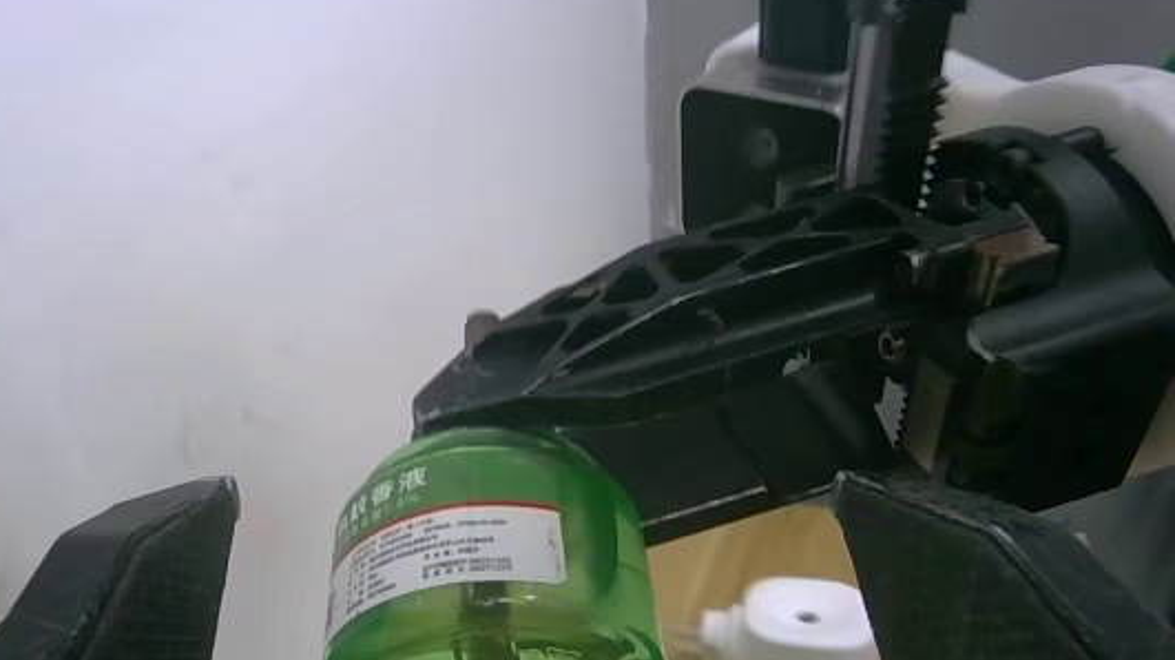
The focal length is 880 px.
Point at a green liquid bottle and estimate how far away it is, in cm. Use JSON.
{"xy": [494, 630], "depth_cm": 10.2}
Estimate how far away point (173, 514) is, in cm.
8.4
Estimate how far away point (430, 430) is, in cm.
11.9
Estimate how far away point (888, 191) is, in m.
0.12
